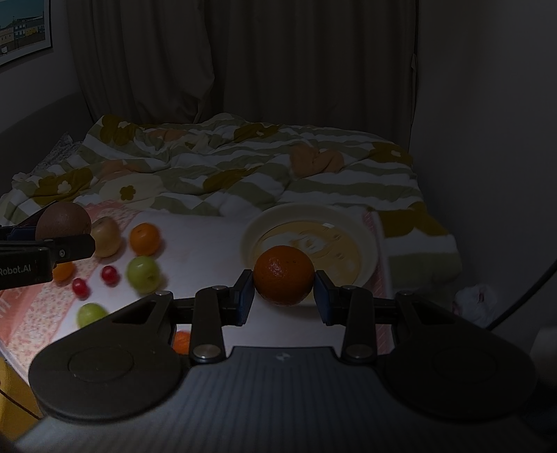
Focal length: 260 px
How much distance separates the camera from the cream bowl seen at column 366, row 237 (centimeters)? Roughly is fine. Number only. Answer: 38
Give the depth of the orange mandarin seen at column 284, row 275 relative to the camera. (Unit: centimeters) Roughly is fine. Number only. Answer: 13
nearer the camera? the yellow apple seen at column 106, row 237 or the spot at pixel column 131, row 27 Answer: yellow apple seen at column 106, row 237
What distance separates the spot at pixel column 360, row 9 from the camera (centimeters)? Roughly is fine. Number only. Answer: 99
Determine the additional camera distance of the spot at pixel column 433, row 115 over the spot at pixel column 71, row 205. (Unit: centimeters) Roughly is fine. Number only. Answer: 80
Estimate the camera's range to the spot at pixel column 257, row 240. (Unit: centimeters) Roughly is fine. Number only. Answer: 41
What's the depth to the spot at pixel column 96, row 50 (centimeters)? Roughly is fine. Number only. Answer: 112
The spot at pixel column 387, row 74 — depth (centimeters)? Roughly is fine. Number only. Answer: 119
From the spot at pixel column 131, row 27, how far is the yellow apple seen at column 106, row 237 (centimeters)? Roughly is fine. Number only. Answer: 144
